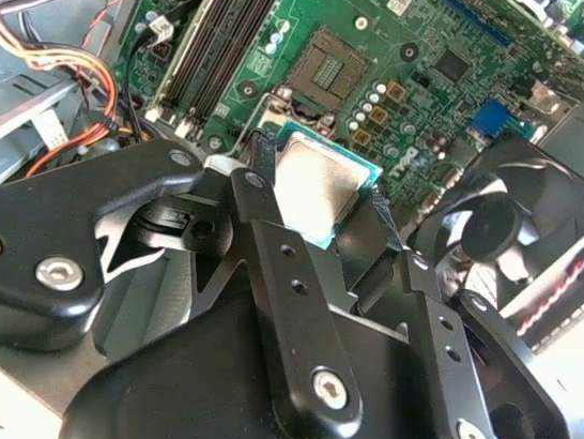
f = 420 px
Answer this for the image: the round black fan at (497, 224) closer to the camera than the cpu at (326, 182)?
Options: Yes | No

No

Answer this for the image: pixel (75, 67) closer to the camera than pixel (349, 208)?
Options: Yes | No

No

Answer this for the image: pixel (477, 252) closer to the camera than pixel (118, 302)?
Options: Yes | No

Yes

